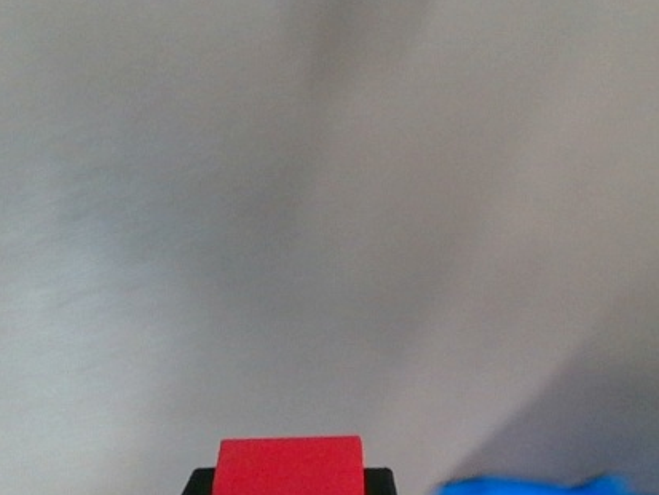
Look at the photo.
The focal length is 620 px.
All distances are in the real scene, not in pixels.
| straight-line distance point 236,355 to point 428,149 | 14.1 centimetres |
| front-most of point 428,149, point 236,355 | point 428,149 |
| nearer item, point 295,47 vs point 492,345 | point 295,47 |
| point 99,356 camera range | 30.0 centimetres |
| point 388,138 depth estimate | 26.2 centimetres |
| depth at point 399,492 | 41.1 centimetres |
